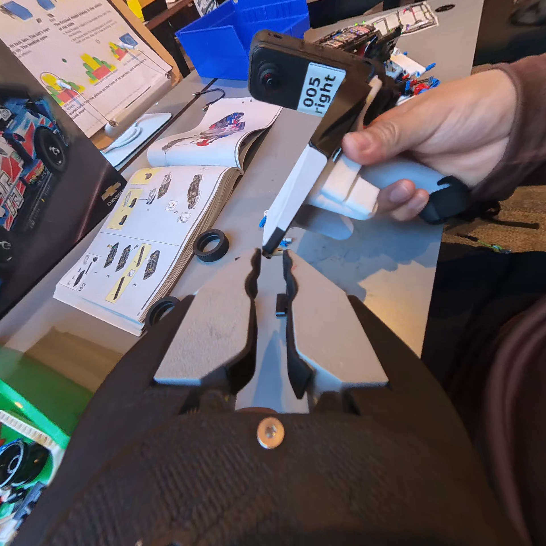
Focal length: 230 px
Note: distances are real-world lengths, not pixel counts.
The direct distance between pixel (188,425) and pixel (254,39) works out to 24.3 centimeters.
The direct distance between pixel (89,222) and pixel (417,168) works out to 47.4 centimeters.
The direct distance between pixel (505,117) and pixel (167,263) works out to 31.6 centimeters.
